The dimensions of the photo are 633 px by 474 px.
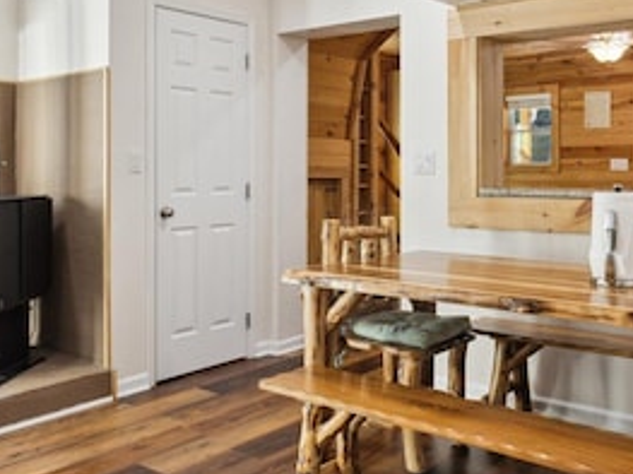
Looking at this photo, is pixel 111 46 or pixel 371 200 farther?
pixel 371 200

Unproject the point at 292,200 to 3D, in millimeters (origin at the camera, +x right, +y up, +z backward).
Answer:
(-172, 250, -4716)

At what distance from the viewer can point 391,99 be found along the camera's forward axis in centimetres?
634

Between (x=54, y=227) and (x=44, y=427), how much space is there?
44.5 inches

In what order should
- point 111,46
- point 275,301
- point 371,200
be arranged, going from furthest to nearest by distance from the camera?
point 371,200, point 275,301, point 111,46

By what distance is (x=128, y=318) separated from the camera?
3.82m

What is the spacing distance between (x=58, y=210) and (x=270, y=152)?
1391mm

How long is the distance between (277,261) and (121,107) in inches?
60.2

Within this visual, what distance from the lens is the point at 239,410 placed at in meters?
3.59

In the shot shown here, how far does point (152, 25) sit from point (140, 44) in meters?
0.14

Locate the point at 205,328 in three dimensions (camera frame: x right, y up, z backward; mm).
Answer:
(-676, -539, -4281)

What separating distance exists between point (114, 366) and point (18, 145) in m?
1.51

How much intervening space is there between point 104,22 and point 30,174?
1.08 meters

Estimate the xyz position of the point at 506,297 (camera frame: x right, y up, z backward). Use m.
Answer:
(0.55, -0.17, -2.13)

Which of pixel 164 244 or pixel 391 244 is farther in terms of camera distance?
pixel 164 244

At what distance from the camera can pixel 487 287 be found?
7.43ft

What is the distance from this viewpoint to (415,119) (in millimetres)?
3827

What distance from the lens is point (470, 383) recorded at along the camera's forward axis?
3709 millimetres

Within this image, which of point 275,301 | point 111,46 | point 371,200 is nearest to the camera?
point 111,46

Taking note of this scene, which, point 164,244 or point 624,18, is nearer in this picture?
point 624,18

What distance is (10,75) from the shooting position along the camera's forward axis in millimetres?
4137

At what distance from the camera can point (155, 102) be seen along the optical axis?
3862mm

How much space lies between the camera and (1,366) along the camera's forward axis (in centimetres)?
348
